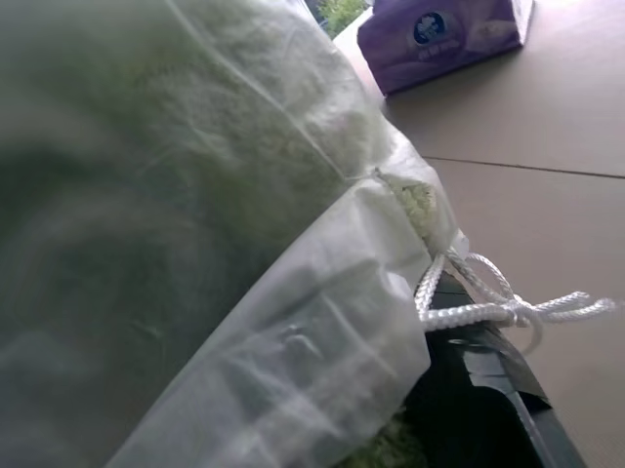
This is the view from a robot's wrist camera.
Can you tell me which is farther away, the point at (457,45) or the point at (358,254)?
The point at (457,45).
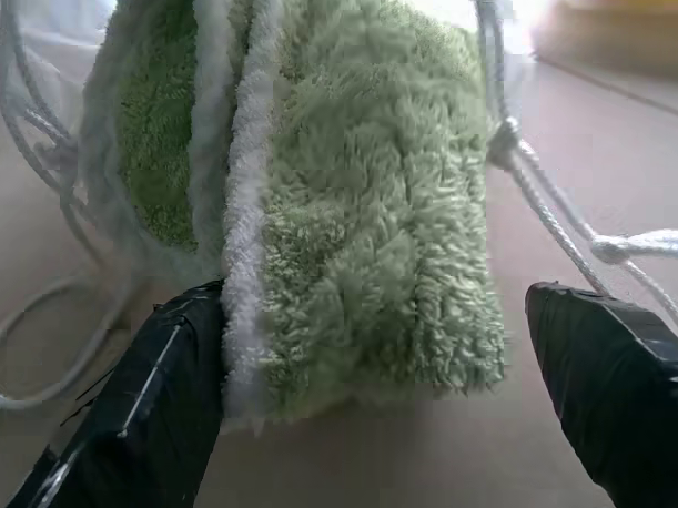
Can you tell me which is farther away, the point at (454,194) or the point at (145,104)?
The point at (145,104).
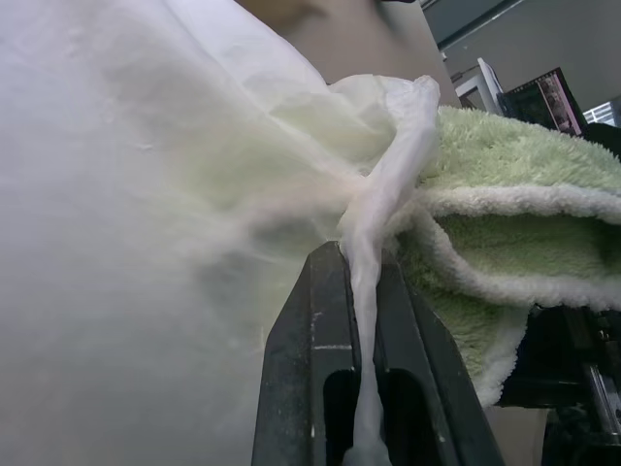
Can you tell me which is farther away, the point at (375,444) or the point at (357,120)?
The point at (357,120).
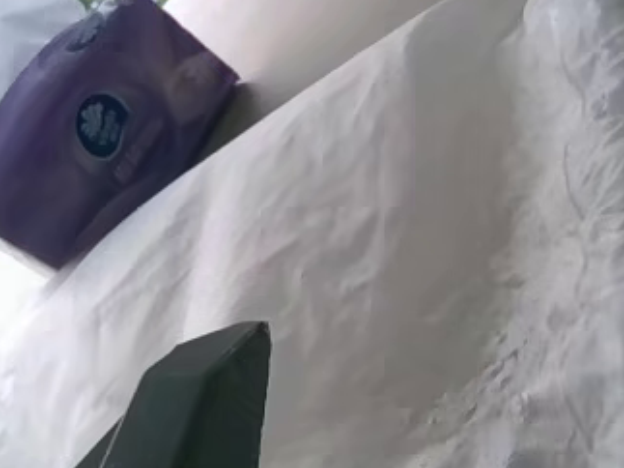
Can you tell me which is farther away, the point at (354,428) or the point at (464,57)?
The point at (464,57).
